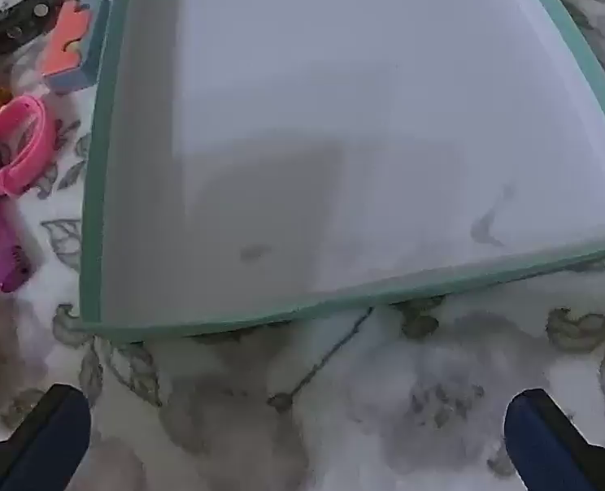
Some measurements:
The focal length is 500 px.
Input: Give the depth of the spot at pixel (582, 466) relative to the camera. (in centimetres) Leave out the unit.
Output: 7
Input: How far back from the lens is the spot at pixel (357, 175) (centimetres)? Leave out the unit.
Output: 21
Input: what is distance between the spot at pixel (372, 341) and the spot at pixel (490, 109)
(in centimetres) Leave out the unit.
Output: 12
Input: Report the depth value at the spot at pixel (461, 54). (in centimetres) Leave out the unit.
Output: 23
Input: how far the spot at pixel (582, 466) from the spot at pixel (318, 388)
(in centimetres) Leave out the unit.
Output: 12
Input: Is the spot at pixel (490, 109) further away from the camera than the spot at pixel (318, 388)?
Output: yes
